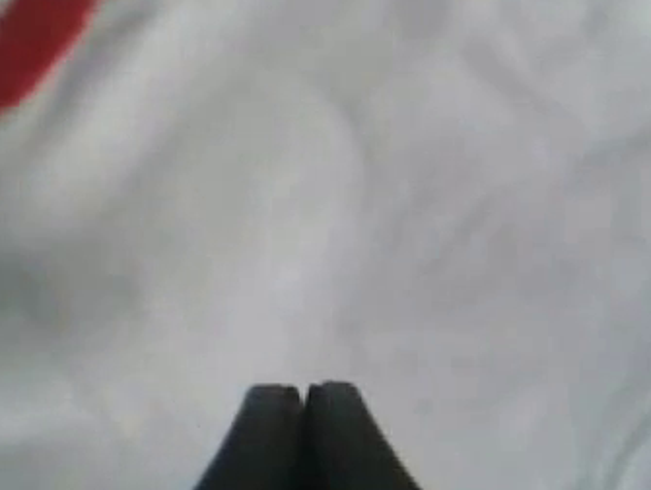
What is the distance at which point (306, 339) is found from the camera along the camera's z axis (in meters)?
0.181

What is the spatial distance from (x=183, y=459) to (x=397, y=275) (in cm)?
5.3

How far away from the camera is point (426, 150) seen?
180 millimetres

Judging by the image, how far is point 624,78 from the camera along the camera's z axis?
0.181m

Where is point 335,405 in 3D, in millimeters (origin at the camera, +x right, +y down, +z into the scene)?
(1, 18, 110)

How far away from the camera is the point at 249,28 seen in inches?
7.01

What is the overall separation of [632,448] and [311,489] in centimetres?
10.5

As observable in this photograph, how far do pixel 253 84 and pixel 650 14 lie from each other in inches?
2.98

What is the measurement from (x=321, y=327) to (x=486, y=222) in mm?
37

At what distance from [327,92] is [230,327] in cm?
4.8

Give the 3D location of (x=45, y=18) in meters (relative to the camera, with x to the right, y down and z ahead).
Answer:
(-0.052, -0.042, 0.176)

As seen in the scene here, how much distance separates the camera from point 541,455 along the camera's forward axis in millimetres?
184

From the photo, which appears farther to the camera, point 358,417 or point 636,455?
point 636,455

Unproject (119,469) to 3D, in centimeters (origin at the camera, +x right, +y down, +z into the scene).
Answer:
(-3.8, 4.2, 18.1)

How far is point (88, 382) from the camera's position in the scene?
0.180 m

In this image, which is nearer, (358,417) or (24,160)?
(358,417)

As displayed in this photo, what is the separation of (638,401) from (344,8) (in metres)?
0.092

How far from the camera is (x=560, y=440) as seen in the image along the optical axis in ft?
0.603

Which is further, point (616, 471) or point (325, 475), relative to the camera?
point (616, 471)

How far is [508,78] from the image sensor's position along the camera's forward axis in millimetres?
180

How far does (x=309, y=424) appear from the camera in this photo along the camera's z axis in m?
0.104
